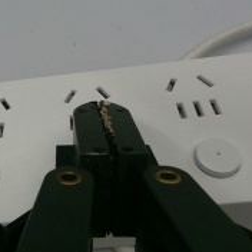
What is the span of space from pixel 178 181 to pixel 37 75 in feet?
0.464

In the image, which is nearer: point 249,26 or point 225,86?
point 225,86

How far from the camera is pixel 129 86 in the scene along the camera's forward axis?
133mm

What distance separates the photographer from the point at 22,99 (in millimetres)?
128

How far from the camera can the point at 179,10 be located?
247 millimetres

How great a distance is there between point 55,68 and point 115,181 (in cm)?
13.2

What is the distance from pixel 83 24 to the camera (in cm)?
23.0

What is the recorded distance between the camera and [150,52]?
212 millimetres

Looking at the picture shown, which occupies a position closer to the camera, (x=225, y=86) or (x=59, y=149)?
(x=59, y=149)

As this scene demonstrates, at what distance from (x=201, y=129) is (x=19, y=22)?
17.5 cm

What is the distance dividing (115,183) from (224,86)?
7.2 cm

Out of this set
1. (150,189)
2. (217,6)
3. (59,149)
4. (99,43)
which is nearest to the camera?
(150,189)

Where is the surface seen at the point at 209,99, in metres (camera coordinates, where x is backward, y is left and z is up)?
(-0.128, -0.031, 0.010)

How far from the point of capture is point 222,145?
4.34 inches

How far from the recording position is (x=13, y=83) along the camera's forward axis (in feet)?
0.444

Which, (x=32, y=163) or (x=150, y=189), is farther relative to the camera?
(x=32, y=163)

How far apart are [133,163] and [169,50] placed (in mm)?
149

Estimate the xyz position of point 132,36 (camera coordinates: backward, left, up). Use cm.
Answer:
(-22.2, -0.4, 6.3)

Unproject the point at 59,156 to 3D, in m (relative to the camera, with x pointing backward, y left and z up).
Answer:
(-0.094, 0.021, -0.009)

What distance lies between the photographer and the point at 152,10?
0.246 metres

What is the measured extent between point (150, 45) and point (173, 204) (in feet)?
0.546

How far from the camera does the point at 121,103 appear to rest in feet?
0.410

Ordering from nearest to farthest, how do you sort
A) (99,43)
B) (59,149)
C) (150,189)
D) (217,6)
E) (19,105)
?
(150,189) < (59,149) < (19,105) < (99,43) < (217,6)
